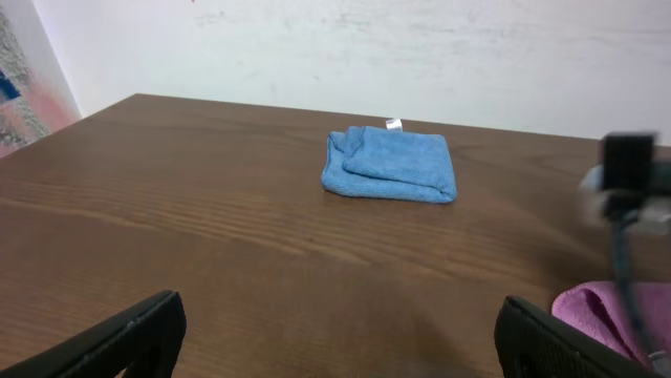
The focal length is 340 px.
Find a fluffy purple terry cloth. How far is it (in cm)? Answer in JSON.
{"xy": [585, 306], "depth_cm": 27.9}
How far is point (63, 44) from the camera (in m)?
0.699
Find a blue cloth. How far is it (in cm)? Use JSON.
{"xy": [385, 164], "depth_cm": 41.7}
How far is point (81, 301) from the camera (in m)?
0.278
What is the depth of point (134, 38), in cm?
65.8
